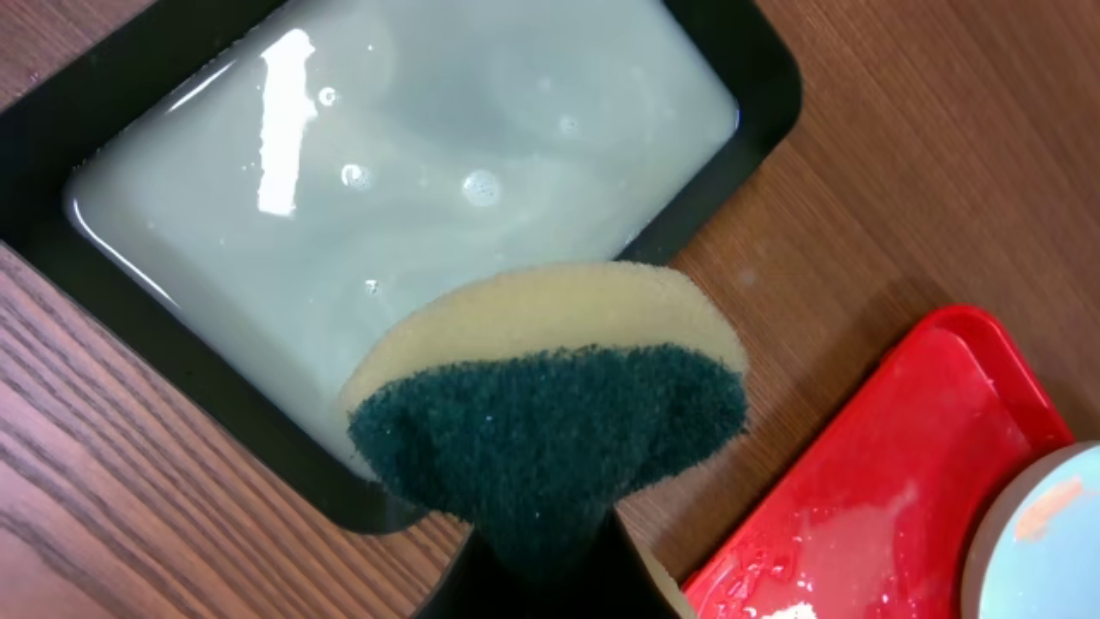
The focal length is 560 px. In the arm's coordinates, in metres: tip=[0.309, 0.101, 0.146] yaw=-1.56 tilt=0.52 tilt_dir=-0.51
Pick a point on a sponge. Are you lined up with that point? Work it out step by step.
Sponge: pixel (550, 413)
Spot straight below the gripper: (545, 508)
Offset right in the picture ~ -0.007 m
Offset up in the picture ~ 0.022 m
Picture right, in the arm's axes = (cos(yaw), sin(yaw)) = (cos(-1.56), sin(-1.56)) = (0.011, -1.000)
Picture up, in the arm's axes = (-sin(yaw), cos(yaw)) = (1.000, 0.011)
Move = offset right * picture right + offset up * picture up = -0.007 * (0.011, -1.000) + 0.022 * (1.000, 0.011) = (0.022, 0.007) m
Goal = tip + move = (0.309, 0.101) + (0.022, 0.007) = (0.331, 0.108) m
Distance to move = sqrt(0.022**2 + 0.007**2) = 0.023 m
Lined up (within 0.02 m)? 0.023 >= 0.02, so no
